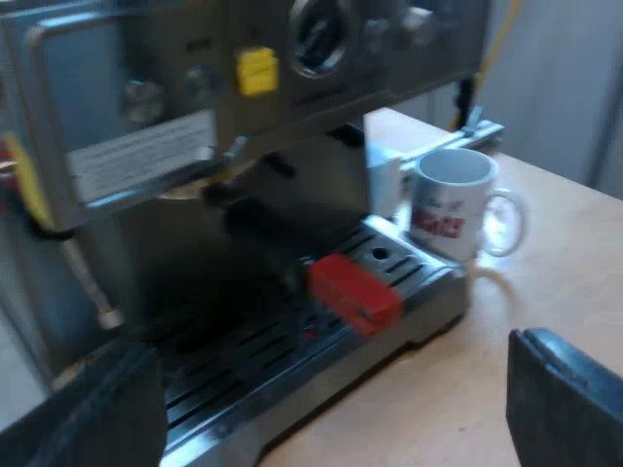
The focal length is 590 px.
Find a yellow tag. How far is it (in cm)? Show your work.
Location: (257, 70)
Opposite edges: (257, 48), (257, 96)
Apparent span = 96 - 48 = 48 px
Real span ≈ 2.4 cm
Depth = focal length · real span / apparent span = 590 · 2.4 / 48 = 29.5 cm
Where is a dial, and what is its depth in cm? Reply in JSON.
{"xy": [316, 39], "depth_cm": 32.2}
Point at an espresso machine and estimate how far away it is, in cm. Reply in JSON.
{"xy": [224, 117], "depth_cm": 29.9}
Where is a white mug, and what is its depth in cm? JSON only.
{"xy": [452, 199], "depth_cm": 56.3}
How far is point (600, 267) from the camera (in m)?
0.602
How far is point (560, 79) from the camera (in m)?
1.262
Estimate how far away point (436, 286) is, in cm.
49.5
